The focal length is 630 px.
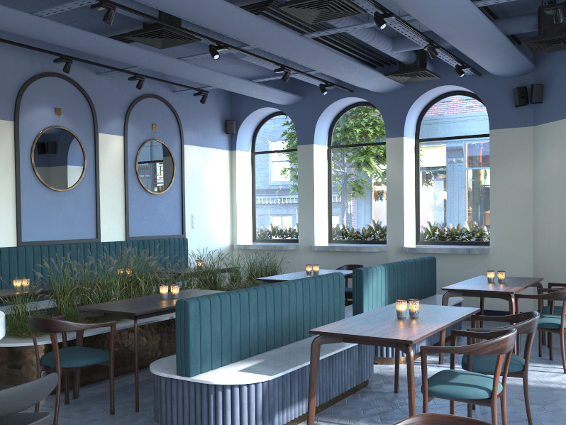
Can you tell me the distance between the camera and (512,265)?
8.81 m

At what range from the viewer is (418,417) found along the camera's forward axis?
7.09 feet

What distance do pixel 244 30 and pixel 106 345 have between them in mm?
3397

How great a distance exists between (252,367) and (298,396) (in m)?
0.41

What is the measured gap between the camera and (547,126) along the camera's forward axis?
8352 mm

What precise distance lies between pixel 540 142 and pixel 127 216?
5.90m

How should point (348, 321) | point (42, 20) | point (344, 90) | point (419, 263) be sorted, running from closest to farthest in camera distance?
point (348, 321)
point (42, 20)
point (419, 263)
point (344, 90)

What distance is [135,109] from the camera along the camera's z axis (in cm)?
950

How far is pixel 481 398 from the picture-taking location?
11.8ft

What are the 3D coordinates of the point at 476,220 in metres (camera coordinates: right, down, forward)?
(2.96, 0.12, 9.57)

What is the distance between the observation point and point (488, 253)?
899 centimetres

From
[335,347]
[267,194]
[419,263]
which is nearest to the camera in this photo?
[335,347]

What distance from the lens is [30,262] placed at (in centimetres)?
783

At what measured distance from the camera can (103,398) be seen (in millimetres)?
5148

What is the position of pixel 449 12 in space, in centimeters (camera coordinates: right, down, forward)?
(157, -189, 600)

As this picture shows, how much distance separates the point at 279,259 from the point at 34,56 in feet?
16.5

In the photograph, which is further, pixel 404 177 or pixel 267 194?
pixel 267 194

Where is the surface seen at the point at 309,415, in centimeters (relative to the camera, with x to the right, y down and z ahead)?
(17, 129, 396)

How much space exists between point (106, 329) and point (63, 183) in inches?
129

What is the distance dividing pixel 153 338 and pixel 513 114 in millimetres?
5818

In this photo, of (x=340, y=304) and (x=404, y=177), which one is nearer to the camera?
(x=340, y=304)

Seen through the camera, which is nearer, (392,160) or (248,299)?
(248,299)

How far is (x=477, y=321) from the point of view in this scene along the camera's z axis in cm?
480
